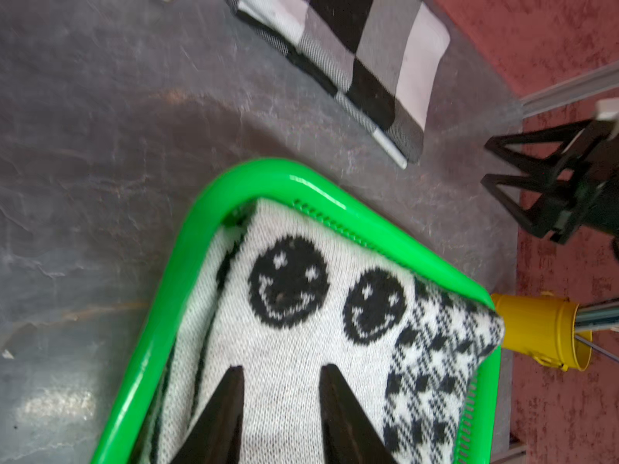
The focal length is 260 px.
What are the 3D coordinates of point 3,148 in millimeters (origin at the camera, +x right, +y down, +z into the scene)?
(-206, -53, 152)

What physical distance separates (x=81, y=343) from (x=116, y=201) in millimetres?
101

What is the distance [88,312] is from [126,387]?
9.8cm

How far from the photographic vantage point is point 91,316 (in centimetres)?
17.7

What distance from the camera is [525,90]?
27.39 inches

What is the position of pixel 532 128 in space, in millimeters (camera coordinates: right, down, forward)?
(557, -245, 719)

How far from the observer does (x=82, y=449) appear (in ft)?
0.561

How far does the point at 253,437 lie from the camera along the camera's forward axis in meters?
0.171

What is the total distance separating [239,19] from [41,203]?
0.238 m

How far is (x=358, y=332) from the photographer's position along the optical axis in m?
0.218

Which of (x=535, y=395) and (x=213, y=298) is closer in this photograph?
(x=213, y=298)

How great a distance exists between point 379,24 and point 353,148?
15.9 cm

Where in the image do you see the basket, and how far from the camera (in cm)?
[266, 173], 16.1 cm

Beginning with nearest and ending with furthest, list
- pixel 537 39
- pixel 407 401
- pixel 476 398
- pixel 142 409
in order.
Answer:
pixel 142 409, pixel 407 401, pixel 476 398, pixel 537 39

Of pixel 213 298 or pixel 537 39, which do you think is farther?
pixel 537 39

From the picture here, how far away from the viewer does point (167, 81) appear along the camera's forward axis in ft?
0.706

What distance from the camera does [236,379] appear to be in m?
0.084

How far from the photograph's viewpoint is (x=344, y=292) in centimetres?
20.5
